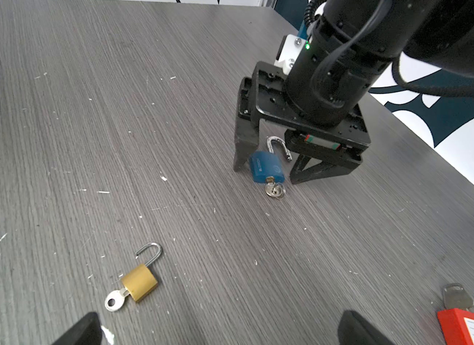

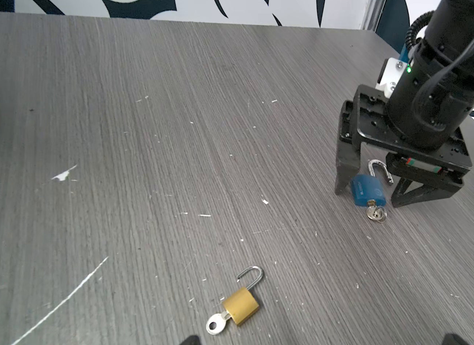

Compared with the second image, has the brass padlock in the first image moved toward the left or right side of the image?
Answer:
left
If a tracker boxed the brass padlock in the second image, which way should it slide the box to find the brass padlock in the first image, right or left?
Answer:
left
